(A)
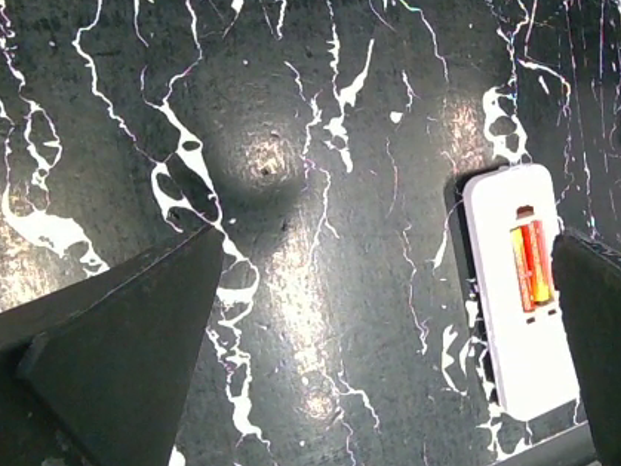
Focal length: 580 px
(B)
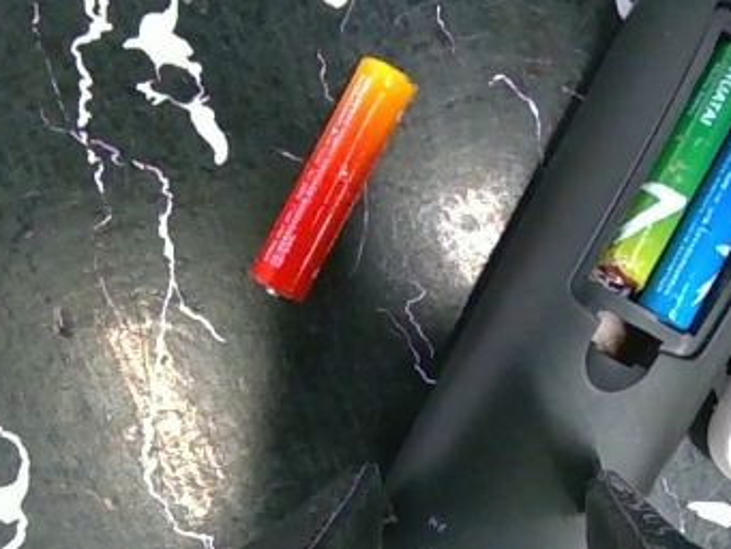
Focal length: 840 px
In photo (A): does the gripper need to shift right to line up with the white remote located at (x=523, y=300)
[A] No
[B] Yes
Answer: [B] Yes
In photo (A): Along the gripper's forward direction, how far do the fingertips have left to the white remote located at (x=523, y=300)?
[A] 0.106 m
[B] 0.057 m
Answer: [B] 0.057 m
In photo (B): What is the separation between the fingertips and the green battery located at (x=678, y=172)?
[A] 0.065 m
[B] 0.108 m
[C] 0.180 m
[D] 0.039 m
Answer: [A] 0.065 m
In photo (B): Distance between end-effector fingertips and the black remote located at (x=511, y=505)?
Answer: 0.006 m
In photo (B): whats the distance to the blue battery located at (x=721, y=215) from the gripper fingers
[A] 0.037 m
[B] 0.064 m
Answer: [B] 0.064 m
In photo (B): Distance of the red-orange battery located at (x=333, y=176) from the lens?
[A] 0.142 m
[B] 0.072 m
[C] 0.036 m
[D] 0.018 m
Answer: [A] 0.142 m
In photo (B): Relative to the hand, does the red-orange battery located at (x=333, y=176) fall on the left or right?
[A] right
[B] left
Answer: [B] left
